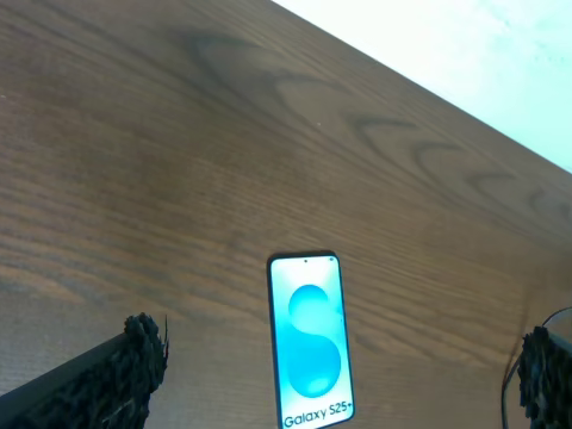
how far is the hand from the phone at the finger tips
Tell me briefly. Roughly 28.1cm.
